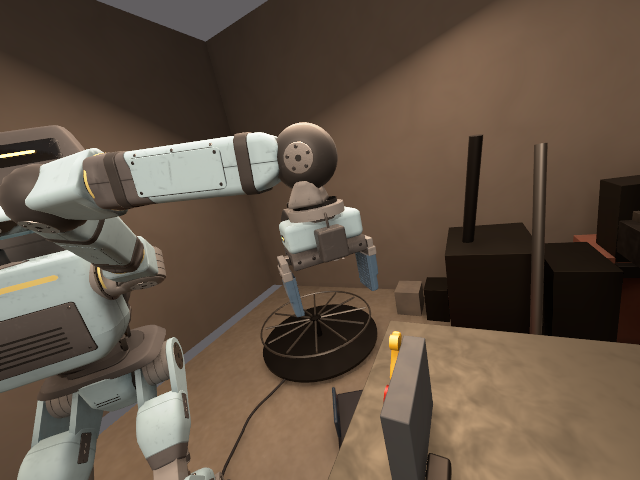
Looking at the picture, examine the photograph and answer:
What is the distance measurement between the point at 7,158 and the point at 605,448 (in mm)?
1472

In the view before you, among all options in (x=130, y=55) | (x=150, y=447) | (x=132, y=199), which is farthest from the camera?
(x=130, y=55)

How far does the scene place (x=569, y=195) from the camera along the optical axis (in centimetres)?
186.3

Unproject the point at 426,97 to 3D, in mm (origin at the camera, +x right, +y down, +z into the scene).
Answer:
(842, -1127, 2061)

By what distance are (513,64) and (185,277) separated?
3.09 m

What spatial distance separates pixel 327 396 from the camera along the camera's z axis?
5.344 feet

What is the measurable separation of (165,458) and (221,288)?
2.06m

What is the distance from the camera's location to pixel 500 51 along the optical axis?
178.3 centimetres

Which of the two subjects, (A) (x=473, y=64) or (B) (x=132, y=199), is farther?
(A) (x=473, y=64)

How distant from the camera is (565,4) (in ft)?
5.20

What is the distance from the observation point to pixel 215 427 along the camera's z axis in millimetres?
1583

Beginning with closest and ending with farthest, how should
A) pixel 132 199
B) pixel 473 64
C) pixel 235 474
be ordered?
1. pixel 132 199
2. pixel 235 474
3. pixel 473 64

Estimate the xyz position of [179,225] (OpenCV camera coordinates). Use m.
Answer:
(-1.311, -0.135, 2.431)

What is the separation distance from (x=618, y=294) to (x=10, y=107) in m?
3.57

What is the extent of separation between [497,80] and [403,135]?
2.306ft

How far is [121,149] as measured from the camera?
2.05 meters

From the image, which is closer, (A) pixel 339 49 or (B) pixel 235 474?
(B) pixel 235 474

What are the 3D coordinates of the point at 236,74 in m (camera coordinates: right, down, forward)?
(-0.884, -1.752, 2.758)

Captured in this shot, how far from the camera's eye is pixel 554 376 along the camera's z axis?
0.53 m

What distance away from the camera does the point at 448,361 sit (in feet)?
2.06

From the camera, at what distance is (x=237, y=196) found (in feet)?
10.07

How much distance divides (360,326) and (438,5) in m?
2.46
